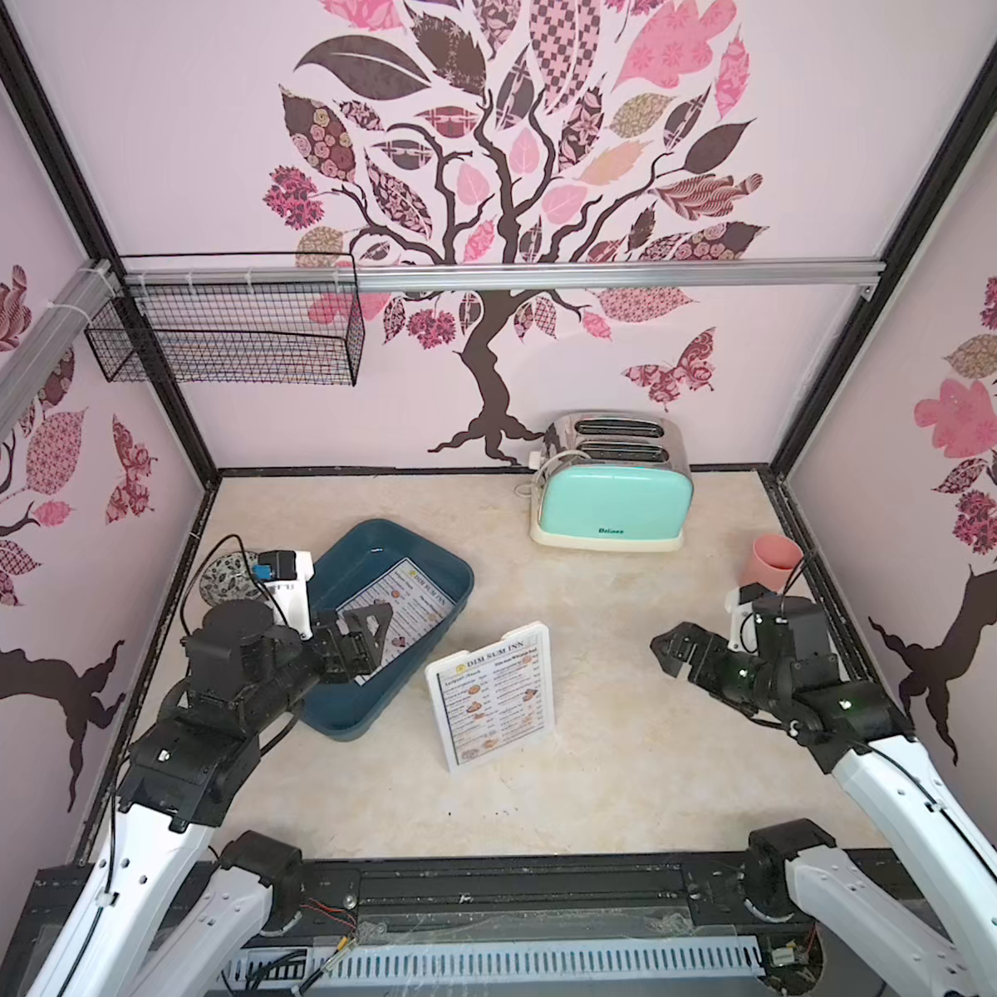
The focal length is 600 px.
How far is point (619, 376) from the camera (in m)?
1.14
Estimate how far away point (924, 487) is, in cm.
88.8
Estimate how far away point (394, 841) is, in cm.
79.9
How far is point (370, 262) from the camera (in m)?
0.95
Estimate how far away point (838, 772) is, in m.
0.53
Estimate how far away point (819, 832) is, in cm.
66.9
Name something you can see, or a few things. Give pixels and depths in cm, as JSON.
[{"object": "old menu sheet", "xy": [493, 700], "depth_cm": 80.3}, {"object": "clear acrylic menu holder", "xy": [498, 699], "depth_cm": 80.3}, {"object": "black wire basket", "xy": [297, 317], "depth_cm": 96.4}, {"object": "mint green toaster", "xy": [608, 479], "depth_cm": 99.4}]
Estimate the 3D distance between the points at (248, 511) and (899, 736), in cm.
106.0
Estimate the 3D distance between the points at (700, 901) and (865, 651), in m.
0.54
